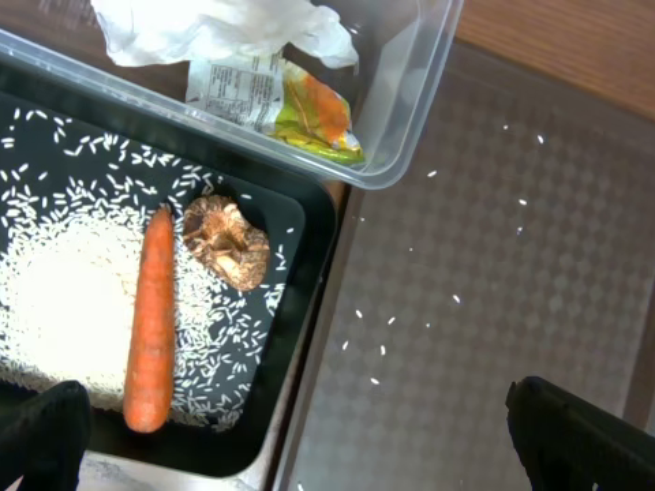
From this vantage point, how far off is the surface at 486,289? It's about 34.4 cm away.
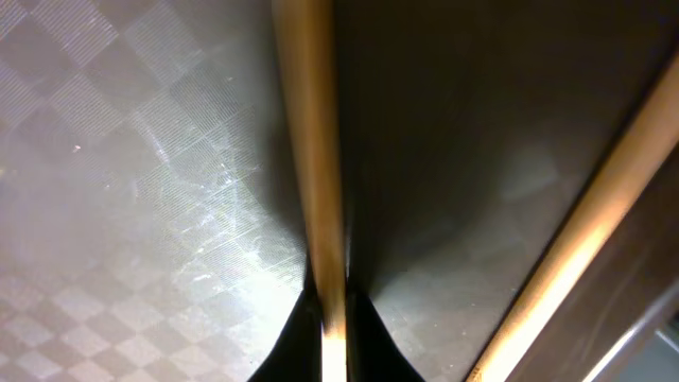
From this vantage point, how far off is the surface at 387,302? It's about 9.5 cm away.
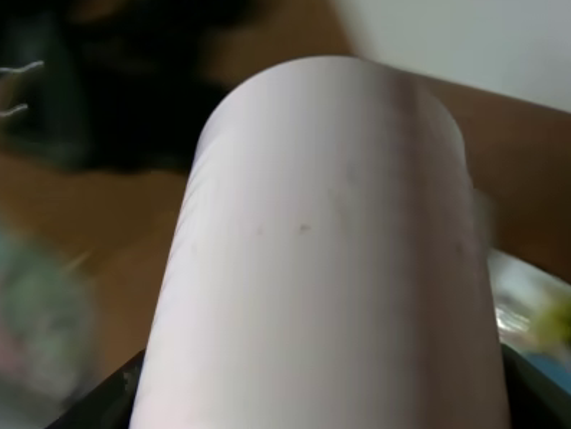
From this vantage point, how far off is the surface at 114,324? It's about 87.8 cm away.
